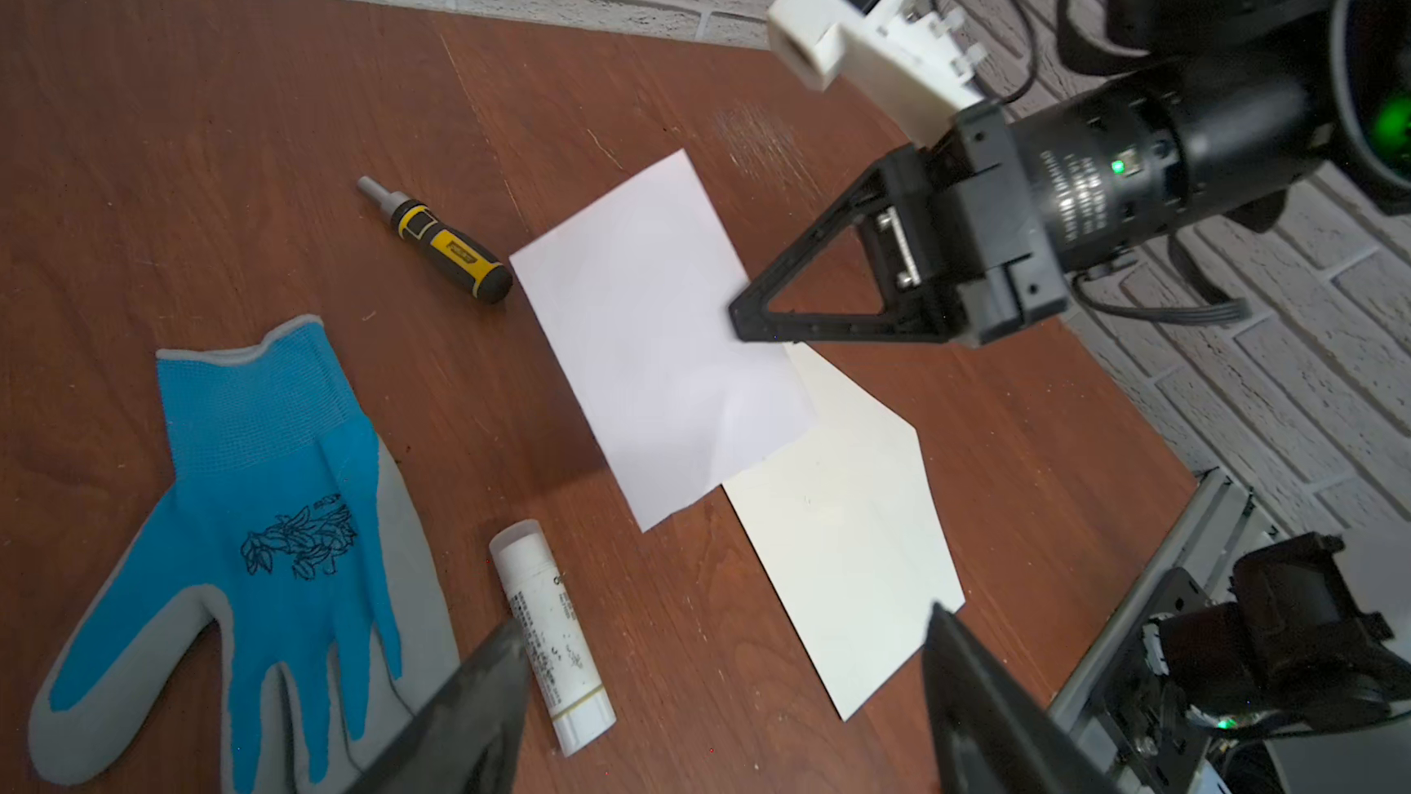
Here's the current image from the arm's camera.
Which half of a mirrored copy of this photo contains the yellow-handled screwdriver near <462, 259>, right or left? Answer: right
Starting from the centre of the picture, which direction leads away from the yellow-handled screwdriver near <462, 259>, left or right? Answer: right
